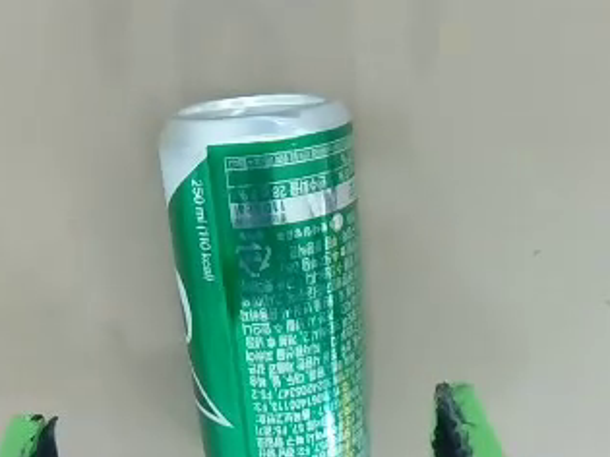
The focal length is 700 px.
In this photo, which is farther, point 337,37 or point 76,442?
point 76,442

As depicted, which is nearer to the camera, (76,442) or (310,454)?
(310,454)

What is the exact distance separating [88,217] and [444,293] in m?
0.121

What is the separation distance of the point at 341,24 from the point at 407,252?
0.076 metres

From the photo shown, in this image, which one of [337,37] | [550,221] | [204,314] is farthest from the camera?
[550,221]

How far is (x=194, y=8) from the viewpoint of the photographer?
0.658ft

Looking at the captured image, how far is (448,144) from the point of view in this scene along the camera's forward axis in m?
0.217

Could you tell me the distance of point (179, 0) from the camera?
7.85 inches

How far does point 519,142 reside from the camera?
0.716ft

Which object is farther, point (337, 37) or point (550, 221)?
point (550, 221)

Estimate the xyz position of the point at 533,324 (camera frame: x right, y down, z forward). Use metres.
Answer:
(0.081, 0.034, 0.238)

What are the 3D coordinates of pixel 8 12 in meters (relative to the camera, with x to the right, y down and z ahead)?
(-0.092, -0.068, 0.197)

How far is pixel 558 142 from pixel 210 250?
0.400 feet

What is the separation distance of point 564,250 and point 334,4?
11.4 cm

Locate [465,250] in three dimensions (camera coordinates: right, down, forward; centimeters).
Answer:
(5.4, 0.7, 22.8)

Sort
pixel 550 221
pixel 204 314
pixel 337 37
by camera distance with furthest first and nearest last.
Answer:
1. pixel 550 221
2. pixel 337 37
3. pixel 204 314

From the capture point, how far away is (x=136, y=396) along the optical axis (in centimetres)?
23.7

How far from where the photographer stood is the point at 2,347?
229mm

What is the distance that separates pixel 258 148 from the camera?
6.48 inches

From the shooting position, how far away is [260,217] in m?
0.169

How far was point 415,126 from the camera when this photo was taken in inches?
8.46

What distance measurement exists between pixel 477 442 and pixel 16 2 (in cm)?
17.9
